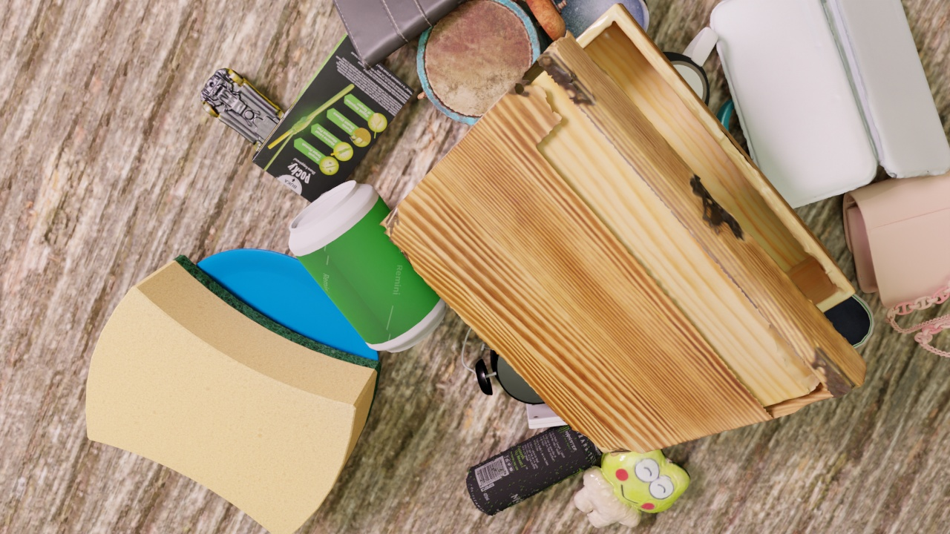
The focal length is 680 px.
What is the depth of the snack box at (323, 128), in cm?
65.5
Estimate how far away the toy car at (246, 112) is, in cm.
66.8
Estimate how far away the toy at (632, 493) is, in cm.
70.1
